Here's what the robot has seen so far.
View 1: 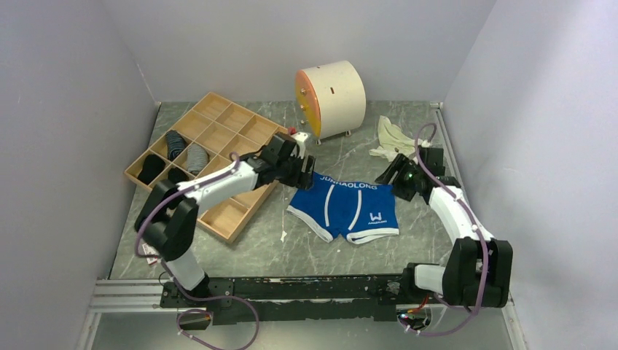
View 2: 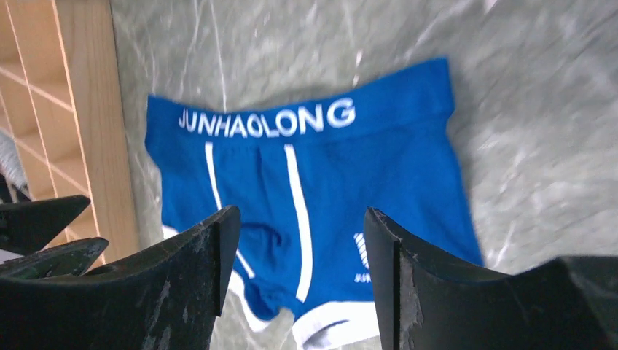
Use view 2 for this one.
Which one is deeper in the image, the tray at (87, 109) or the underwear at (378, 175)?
In terms of distance to the camera, between the underwear at (378, 175) and the tray at (87, 109) the larger belongs to the tray.

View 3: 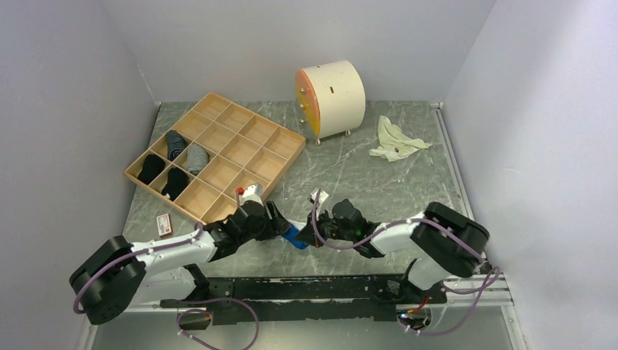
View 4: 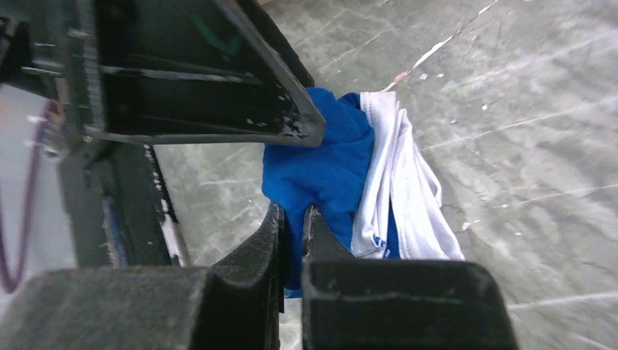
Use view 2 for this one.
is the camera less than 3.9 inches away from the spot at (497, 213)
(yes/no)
No

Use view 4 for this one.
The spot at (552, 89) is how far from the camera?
In camera coordinates, the spot at (552, 89) has a depth of 5.6 inches.

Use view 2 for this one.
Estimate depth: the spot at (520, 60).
From the lens, the spot at (520, 60) is about 6.3 inches away.

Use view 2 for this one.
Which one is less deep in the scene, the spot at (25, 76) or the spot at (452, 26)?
In the comparison between the spot at (25, 76) and the spot at (452, 26), the closer to the camera is the spot at (452, 26).

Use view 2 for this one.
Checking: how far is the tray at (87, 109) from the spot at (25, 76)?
The tray at (87, 109) and the spot at (25, 76) are 5.6 inches apart.

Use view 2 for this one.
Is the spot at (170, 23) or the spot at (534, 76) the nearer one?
The nearer to the camera, of the spot at (170, 23) and the spot at (534, 76), is the spot at (534, 76).

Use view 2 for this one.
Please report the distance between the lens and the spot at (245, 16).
The spot at (245, 16) has a depth from the camera of 9.5 inches.

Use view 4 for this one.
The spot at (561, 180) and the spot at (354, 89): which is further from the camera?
Comparing the spot at (561, 180) with the spot at (354, 89), the object at greater depth is the spot at (354, 89).

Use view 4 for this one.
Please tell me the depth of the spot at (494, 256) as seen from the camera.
In camera coordinates, the spot at (494, 256) has a depth of 5.5 inches.

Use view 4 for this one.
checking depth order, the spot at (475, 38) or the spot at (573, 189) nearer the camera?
Of the spot at (475, 38) and the spot at (573, 189), the camera is closer to the spot at (573, 189).

